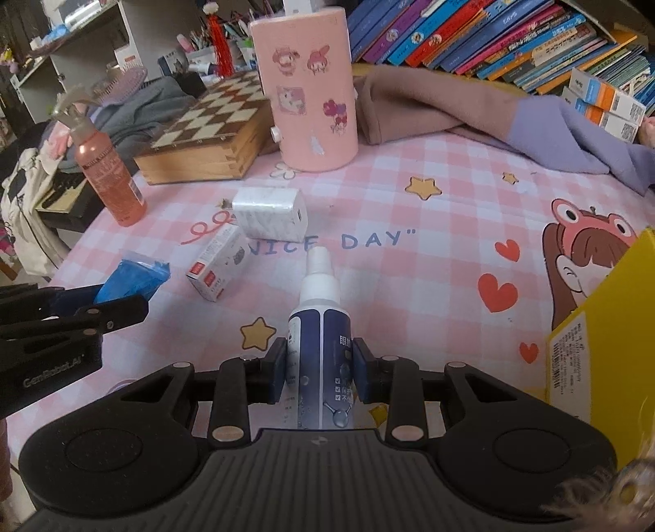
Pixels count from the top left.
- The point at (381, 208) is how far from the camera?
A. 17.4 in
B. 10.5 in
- B. 10.5 in
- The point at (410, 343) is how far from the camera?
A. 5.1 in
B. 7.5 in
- B. 7.5 in
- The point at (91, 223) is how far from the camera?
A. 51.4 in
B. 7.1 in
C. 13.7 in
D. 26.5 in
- C. 13.7 in
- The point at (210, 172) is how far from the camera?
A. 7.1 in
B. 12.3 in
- B. 12.3 in
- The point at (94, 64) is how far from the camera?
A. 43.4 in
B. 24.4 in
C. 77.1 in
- B. 24.4 in
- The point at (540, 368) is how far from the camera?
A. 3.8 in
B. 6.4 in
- B. 6.4 in
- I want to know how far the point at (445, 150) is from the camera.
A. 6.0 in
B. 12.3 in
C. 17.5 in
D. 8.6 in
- B. 12.3 in
